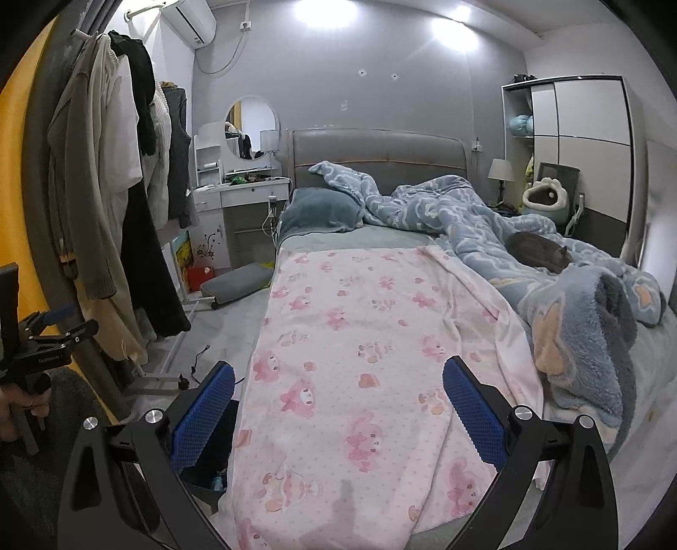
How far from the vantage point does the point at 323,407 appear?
0.30m

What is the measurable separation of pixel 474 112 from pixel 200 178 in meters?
2.51

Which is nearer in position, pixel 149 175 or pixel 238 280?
pixel 149 175

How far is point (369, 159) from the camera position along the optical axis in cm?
176.7

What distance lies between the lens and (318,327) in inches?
18.52

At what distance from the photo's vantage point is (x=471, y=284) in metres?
0.48

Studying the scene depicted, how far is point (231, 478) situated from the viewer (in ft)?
0.67

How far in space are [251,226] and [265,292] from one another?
2.142 feet

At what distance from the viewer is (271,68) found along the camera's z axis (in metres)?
1.50

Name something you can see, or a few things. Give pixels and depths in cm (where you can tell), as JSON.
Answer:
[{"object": "grey cat", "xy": [538, 252], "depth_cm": 71.3}, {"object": "pink blanket", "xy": [360, 339], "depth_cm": 43.3}, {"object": "bin", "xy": [212, 478]}]

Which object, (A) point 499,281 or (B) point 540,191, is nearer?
(A) point 499,281

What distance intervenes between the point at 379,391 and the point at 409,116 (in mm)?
2220

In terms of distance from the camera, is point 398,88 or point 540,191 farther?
point 398,88

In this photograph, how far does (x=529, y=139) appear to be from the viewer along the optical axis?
1.79m

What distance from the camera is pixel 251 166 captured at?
177.8 centimetres

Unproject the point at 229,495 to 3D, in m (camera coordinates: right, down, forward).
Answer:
(-0.110, 0.213, 0.182)

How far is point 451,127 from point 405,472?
2.50 m

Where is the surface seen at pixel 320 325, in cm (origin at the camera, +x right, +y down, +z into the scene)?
(-3.3, 7.5, 47.6)
